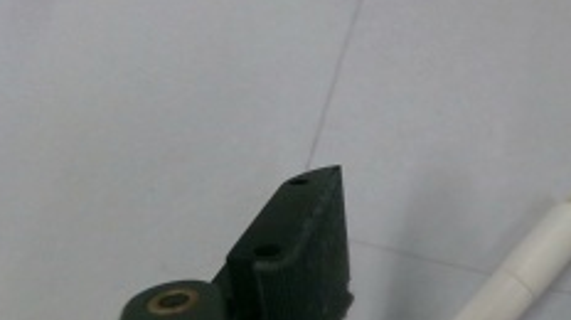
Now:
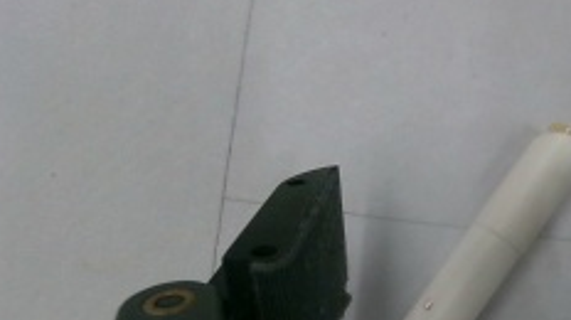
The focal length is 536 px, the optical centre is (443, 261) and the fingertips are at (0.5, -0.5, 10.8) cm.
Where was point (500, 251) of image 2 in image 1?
[518, 292]
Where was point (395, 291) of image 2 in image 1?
out of view
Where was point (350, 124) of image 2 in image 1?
[403, 179]
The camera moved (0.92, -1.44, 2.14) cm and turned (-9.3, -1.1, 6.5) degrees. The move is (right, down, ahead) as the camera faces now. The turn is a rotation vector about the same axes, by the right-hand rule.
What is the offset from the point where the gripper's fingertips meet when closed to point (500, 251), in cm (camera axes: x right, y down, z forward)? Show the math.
In image 1: (518, 292)
Lens distortion: small
With the camera's turn undone = (518, 292) rotated by (9.3, 1.1, -6.5) degrees = (527, 196)
Parallax in y = 196 - 251 = -55 px
Pixels from centre = 196 - 261 = -65 px
Depth = (focal length * move down - pixels from centre * move ahead) / parallax = (536 * (-1.44) - (-65) * 2.14) / (-55) = (-771.84 - (-139.1)) / (-55) = -632.74 / (-55) = 11.5 cm
Right of the camera = (x - centre x) * depth / focal length = (500 - 443) * 11.5 / 536 = 1.2 cm
Down from the camera = (y - centre y) * depth / focal length = (251 - 261) * 11.5 / 536 = -0.2 cm
From the fingertips = (right, down, depth) - fingertips = (1.2, -0.2, 11.5) - (0.5, -0.5, 10.8) = (0.7, 0.3, 0.7) cm
Between the fingers? maybe
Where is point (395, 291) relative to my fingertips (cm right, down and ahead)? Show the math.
In image 1: out of view, so can't triangulate
Depth by eye: about 12.4 cm
Right of the camera = (x - centre x) * depth / focal length = (395 - 443) * 12.4 / 536 = -1.1 cm
Down from the camera = (y - centre y) * depth / focal length = (291 - 261) * 12.4 / 536 = 0.7 cm
From the fingertips = (right, down, depth) - fingertips = (-1.1, 0.7, 12.4) - (0.5, -0.5, 10.8) = (-1.6, 1.2, 1.6) cm
Between the fingers? maybe
